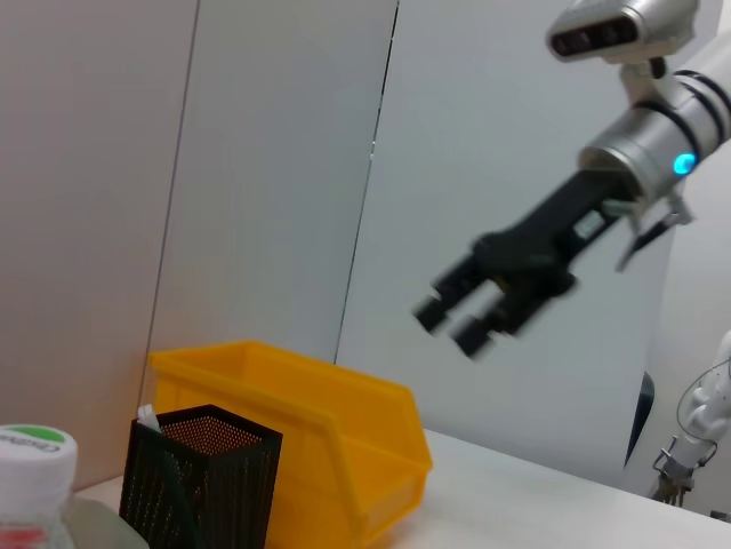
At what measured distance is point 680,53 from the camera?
827 mm

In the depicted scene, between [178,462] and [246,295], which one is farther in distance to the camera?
[246,295]

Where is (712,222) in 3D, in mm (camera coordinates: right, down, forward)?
(1197, -185, 2378)

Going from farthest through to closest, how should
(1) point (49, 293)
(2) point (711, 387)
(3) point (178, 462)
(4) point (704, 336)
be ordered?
(4) point (704, 336), (2) point (711, 387), (1) point (49, 293), (3) point (178, 462)

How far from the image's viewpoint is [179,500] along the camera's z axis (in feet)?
1.390

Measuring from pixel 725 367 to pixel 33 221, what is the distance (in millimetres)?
1872

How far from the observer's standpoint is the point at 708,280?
2382 millimetres

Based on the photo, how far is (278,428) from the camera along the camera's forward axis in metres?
0.526

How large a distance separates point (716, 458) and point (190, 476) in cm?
236.0

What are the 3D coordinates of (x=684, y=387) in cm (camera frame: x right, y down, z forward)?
(112.6, 38.0, 242.5)

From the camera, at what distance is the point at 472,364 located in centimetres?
93.3

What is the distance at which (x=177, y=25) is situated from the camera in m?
0.576

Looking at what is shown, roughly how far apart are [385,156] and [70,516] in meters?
0.659

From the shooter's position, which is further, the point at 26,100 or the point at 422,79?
the point at 422,79

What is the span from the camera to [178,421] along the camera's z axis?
483 millimetres

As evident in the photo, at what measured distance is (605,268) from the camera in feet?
2.845

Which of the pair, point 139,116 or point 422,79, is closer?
point 139,116

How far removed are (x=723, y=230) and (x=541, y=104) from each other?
70.09 inches

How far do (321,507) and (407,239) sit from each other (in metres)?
0.512

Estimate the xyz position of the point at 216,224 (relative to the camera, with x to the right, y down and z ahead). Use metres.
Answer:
(-0.137, -0.051, 0.675)

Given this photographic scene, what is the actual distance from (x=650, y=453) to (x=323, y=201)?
2054 millimetres

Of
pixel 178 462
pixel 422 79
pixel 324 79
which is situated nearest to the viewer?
pixel 178 462

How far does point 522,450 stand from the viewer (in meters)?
0.910
